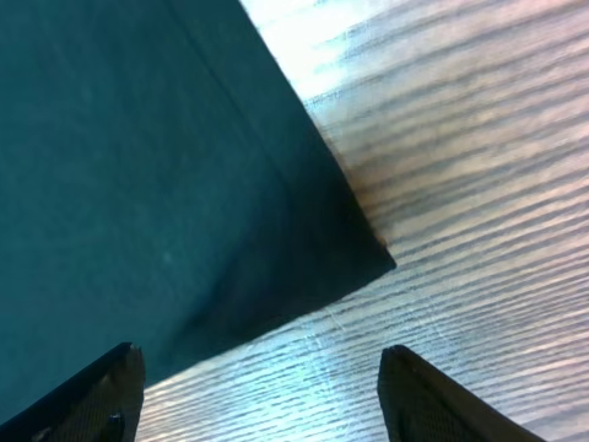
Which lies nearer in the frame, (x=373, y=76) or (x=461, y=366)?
(x=373, y=76)

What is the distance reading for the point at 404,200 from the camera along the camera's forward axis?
0.443 feet

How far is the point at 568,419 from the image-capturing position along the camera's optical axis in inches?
5.90

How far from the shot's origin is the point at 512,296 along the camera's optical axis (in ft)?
0.462

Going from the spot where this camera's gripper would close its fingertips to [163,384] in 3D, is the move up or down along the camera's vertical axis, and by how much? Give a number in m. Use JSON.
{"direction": "down", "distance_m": 0.031}

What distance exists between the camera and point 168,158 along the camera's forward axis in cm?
13.5

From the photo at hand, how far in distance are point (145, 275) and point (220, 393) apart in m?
0.055

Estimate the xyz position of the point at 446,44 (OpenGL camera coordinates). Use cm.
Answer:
(4.6, 5.3, -12.4)

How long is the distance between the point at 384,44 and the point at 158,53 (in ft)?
0.237

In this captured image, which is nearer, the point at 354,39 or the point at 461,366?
the point at 354,39

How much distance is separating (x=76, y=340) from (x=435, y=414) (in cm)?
13.9

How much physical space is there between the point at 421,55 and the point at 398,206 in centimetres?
4.7

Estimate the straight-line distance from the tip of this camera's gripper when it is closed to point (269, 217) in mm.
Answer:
56

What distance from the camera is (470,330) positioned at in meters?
0.144

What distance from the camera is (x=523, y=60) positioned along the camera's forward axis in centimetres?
12.4

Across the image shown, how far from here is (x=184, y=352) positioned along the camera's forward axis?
0.496ft

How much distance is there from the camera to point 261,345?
149mm

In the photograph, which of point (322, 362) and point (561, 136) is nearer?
point (561, 136)

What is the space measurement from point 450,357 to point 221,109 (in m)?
0.118

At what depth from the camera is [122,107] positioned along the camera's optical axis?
131 millimetres

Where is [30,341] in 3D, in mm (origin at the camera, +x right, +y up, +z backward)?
(-108, -50, -153)

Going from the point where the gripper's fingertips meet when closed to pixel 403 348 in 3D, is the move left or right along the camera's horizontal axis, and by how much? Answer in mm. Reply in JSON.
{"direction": "right", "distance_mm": 32}

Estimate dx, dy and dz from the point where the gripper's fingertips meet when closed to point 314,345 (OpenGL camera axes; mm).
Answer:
(16, -11, -54)

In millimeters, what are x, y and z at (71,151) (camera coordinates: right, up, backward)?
(-80, 25, -135)

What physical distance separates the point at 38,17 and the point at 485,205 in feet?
0.528
